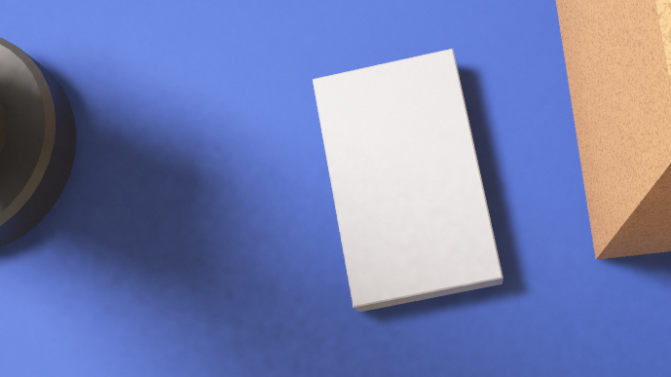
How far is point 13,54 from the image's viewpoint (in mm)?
524

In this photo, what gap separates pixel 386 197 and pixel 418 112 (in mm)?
48

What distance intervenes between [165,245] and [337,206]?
0.105 m

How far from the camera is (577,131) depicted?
49.6 centimetres

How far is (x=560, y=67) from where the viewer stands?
50.9cm

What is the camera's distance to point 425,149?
1.589 ft

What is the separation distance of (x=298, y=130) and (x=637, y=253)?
195 millimetres

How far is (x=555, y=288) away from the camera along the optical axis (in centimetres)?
48.3

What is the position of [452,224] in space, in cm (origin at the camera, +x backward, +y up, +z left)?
(-47.3, -1.8, -6.0)

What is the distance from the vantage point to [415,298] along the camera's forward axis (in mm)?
482

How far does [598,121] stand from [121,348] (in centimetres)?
28.0

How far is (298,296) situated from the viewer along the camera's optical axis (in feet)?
1.652

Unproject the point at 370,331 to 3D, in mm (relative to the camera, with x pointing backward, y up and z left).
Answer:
(-493, -76, -19)

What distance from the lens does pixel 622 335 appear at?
1.551ft
